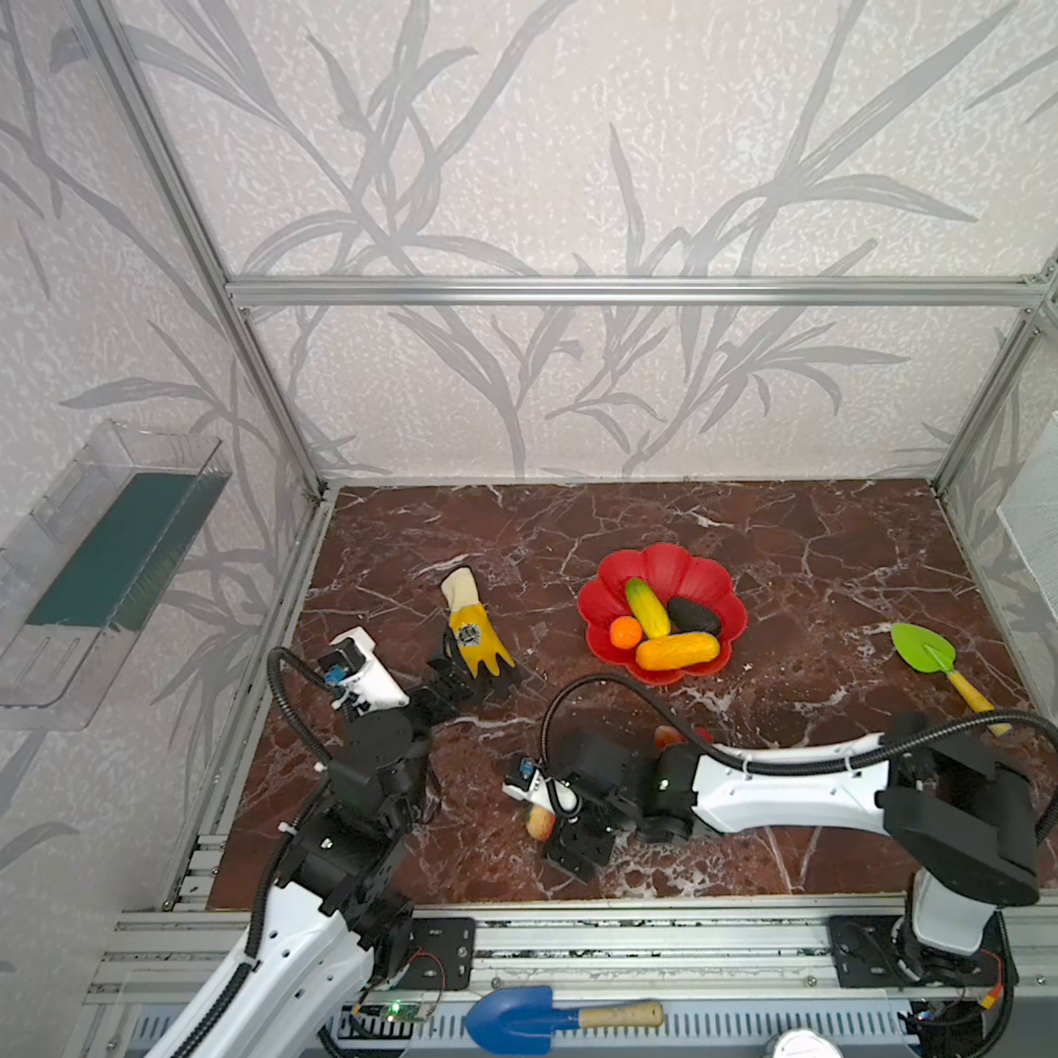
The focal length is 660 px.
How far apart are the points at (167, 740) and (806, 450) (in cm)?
111.6
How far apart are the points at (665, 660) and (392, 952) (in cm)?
48.9
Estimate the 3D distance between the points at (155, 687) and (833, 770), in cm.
82.9
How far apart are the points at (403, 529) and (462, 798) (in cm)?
49.4
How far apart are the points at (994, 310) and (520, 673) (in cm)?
91.1
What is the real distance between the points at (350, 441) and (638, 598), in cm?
60.7
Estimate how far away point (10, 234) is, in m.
0.641
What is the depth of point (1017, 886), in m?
0.453
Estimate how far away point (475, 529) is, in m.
1.173
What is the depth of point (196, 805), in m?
0.910
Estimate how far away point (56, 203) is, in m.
0.693
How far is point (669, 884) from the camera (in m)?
0.805
